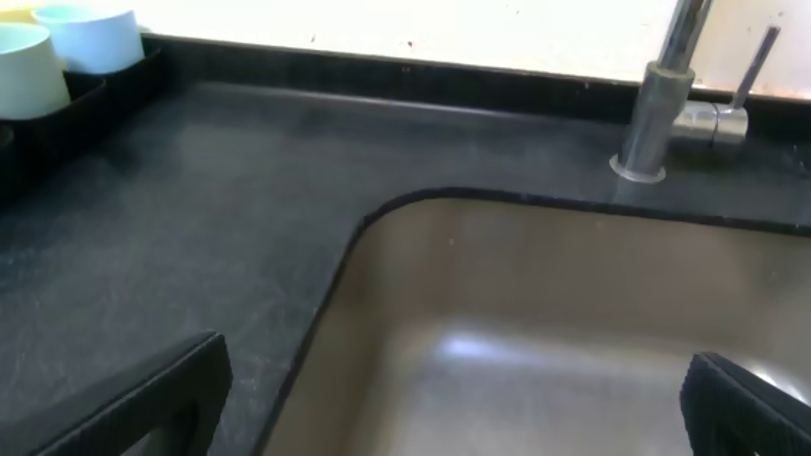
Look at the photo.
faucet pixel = <684, 40>
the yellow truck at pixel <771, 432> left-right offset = not found
